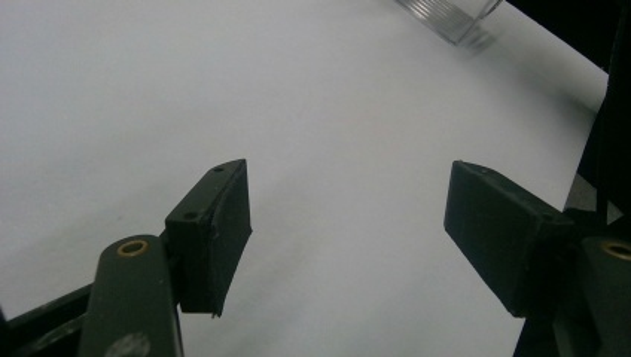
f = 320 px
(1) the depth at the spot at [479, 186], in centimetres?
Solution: 9.1 cm
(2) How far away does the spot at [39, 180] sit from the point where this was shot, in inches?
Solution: 5.7 in
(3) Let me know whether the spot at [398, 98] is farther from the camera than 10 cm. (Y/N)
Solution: Y
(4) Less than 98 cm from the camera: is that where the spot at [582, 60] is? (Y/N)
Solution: Y
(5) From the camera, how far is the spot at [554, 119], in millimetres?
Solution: 335 mm
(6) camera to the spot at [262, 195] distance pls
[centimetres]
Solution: 17.8 cm
